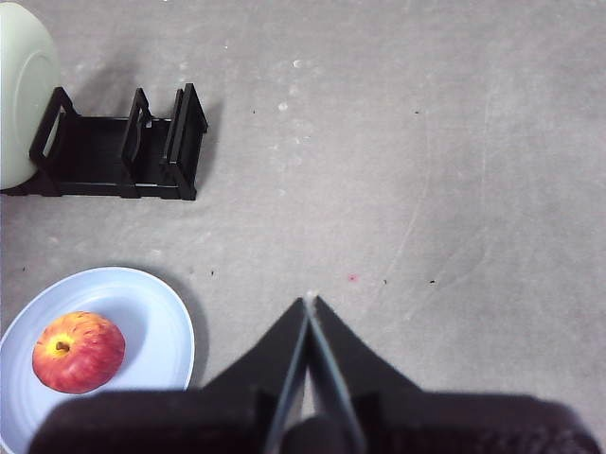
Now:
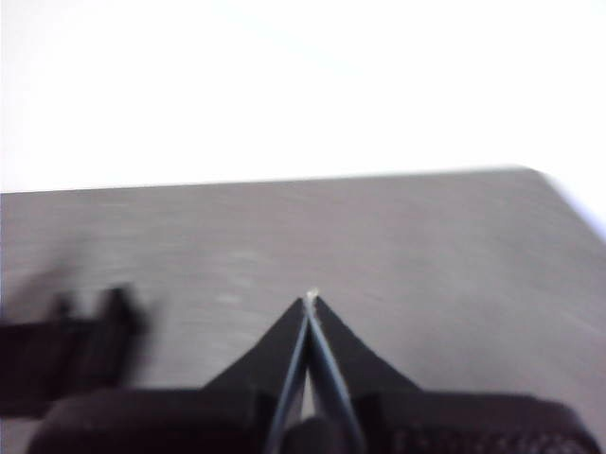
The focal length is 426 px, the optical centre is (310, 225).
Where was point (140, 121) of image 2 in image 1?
out of view
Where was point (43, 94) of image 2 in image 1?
out of view
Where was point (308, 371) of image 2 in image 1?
on the gripper
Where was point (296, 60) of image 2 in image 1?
out of view
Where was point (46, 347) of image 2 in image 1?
[127, 138]
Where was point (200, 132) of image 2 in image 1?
out of view
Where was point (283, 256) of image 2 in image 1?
[337, 67]
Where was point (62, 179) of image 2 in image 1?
out of view
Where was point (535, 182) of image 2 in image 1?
out of view
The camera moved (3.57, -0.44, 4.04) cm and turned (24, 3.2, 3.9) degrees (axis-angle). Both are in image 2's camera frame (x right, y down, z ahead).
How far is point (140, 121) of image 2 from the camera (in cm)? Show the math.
Same point in image 1: out of view, so can't triangulate
Depth by eye ≈ 69.3 cm
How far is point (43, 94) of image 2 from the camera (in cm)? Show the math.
Same point in image 1: out of view, so can't triangulate
Depth by eye ≈ 65.2 cm
